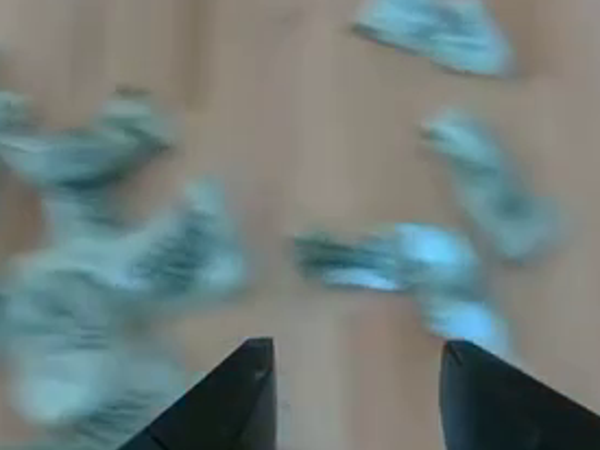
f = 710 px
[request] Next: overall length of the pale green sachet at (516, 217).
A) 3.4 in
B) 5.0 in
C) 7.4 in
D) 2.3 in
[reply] D) 2.3 in
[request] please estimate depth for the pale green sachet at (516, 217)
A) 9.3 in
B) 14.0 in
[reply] A) 9.3 in
